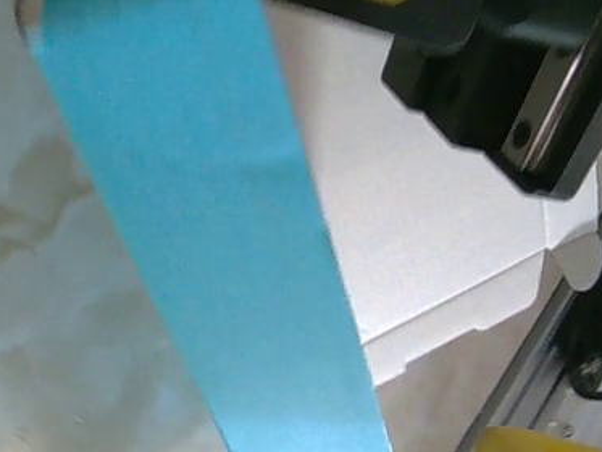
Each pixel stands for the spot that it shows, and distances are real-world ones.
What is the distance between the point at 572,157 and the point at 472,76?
0.094 feet

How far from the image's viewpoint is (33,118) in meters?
0.20

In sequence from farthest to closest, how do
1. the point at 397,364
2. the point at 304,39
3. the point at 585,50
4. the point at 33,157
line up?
the point at 397,364 → the point at 304,39 → the point at 33,157 → the point at 585,50

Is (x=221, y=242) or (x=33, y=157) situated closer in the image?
(x=221, y=242)

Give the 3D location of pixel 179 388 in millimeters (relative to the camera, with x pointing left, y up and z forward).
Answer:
(49, -65, 252)

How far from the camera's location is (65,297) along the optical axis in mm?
215

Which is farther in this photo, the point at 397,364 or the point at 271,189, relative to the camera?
the point at 397,364

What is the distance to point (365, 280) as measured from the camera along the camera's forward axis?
0.28 m

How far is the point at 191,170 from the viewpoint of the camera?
0.08 m

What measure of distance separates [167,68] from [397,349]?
0.24m

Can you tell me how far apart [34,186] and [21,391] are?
0.07 metres

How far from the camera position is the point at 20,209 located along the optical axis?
0.662 feet

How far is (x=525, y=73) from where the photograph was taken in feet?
0.49

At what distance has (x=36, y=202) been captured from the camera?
20.6 centimetres

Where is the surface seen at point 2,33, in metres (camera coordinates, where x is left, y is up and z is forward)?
(0.096, 0.063, 0.194)

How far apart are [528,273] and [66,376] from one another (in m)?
0.22

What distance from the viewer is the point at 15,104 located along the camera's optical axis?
199mm
